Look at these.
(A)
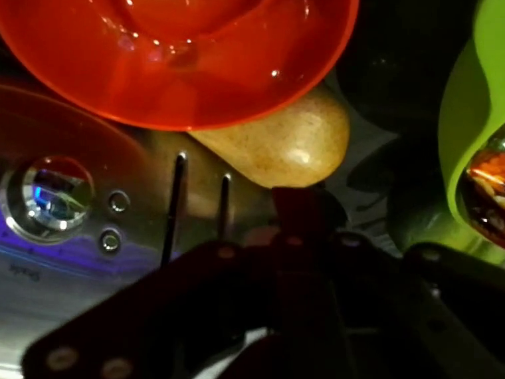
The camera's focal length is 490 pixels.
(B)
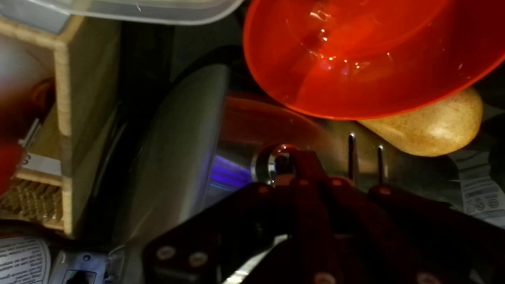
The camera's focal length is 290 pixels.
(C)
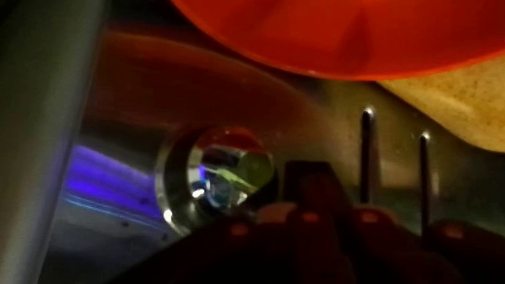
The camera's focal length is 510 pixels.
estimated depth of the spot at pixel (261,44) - 173 millimetres
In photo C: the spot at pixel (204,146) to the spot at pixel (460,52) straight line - 89 millimetres
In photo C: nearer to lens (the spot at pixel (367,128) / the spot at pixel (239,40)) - the spot at pixel (239,40)
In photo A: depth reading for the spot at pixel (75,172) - 207 millimetres
